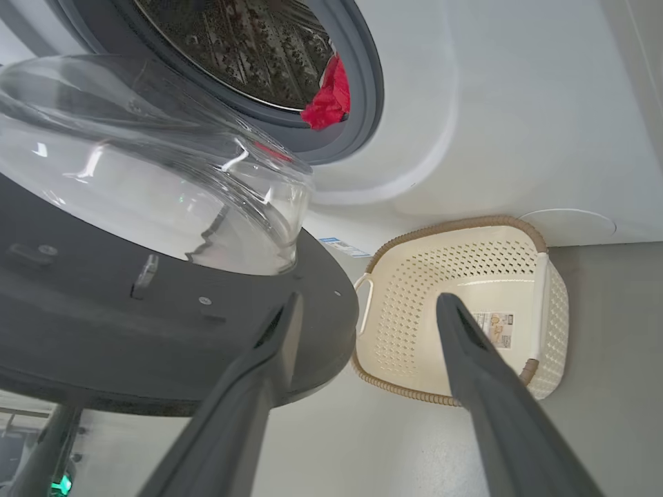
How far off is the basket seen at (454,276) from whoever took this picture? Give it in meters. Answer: 0.535 meters.
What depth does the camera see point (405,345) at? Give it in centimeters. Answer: Looks like 54.5 centimeters.
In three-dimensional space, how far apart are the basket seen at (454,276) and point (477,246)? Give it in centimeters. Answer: My estimate is 10.5 centimeters.
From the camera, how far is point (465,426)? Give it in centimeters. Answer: Depth: 44.5 centimeters.
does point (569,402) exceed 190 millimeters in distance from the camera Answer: yes
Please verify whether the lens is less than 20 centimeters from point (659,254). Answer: no
